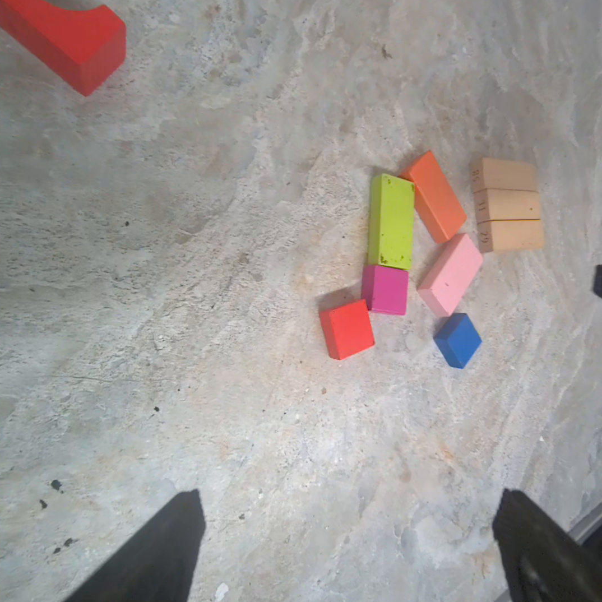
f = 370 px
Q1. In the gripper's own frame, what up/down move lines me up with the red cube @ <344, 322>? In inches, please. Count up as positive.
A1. -1.4

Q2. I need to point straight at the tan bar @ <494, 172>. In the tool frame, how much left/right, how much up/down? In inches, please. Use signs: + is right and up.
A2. 5.1, 1.2

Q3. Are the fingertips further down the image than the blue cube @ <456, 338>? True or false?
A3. True

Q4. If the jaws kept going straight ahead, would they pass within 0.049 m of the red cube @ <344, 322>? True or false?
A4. True

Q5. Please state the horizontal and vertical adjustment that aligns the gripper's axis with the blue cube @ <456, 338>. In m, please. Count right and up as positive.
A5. 0.086, -0.073

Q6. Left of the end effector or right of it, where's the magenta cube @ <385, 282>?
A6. right

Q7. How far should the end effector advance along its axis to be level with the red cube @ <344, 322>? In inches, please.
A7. 5.8

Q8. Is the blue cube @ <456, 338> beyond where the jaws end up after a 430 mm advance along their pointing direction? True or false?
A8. False

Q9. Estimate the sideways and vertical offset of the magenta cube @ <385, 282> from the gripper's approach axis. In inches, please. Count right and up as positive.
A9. 1.1, -0.9

